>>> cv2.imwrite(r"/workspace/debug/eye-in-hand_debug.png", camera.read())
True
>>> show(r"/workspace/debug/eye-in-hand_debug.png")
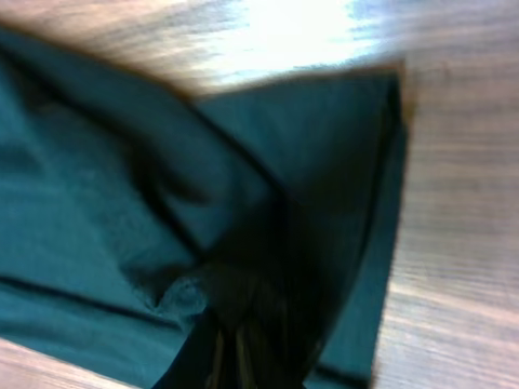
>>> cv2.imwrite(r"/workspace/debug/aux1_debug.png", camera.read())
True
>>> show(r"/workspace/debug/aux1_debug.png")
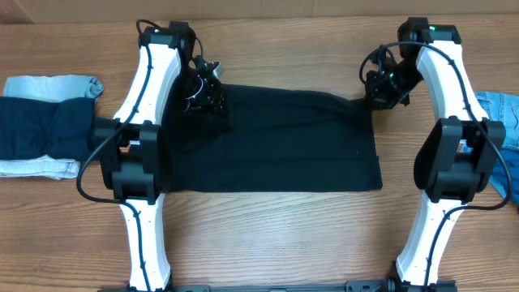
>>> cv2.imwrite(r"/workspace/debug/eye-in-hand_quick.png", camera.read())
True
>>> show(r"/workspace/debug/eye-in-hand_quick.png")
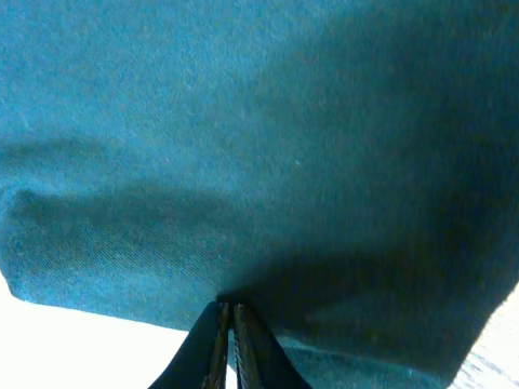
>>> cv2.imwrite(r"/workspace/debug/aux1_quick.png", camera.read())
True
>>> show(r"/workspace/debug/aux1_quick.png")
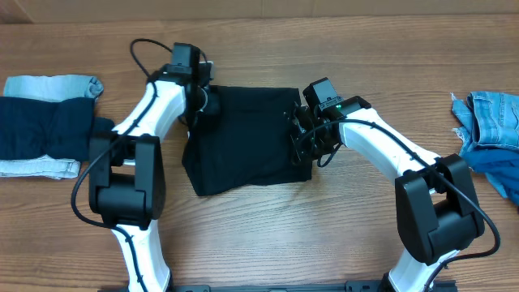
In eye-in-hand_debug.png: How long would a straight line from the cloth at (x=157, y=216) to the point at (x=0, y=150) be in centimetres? 12.0
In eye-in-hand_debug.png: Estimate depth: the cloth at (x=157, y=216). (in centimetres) 18.3
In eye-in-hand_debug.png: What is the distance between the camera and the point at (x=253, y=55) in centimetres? 14.1
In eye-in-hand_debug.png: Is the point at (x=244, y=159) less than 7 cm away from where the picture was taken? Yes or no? No
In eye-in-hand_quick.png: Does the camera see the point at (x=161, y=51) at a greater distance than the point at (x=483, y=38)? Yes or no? Yes
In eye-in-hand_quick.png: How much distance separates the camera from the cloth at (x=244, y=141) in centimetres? 11.5
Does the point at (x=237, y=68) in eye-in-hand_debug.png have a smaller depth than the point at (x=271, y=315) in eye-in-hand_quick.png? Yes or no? No
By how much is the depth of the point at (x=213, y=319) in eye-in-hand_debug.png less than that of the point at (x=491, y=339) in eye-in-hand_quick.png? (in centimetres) 4.0
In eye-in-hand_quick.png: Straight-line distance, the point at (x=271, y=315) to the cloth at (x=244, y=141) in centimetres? 5.9
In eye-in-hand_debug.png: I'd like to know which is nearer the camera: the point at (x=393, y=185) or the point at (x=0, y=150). point at (x=393, y=185)
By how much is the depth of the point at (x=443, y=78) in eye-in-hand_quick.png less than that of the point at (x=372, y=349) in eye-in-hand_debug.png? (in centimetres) 9.1
